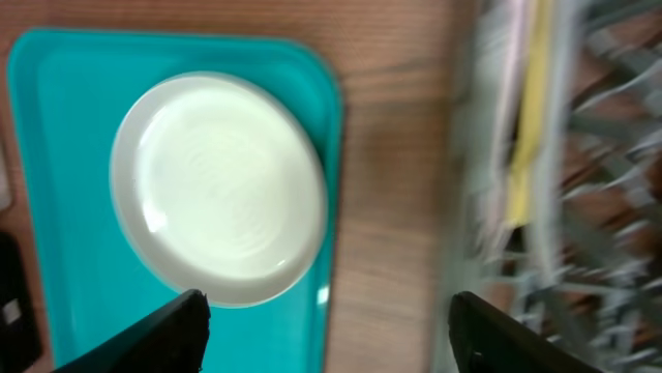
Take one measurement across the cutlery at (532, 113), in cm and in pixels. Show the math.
Actual size ~ 1.3 cm
Edge pixels: (519, 112), (543, 115)
Size in the image = sqrt((543 - 519)**2 + (115 - 112)**2) = 24 px
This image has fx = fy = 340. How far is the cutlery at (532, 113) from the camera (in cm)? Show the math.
Distance from the camera = focal length * actual size / size in the image = 340 * 1.3 / 24 = 18.4 cm
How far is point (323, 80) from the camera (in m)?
0.23
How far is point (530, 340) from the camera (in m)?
0.06
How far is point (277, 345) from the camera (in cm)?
30.2
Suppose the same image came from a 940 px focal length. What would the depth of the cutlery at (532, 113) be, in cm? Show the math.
Distance from the camera = focal length * actual size / size in the image = 940 * 1.3 / 24 = 50.9 cm
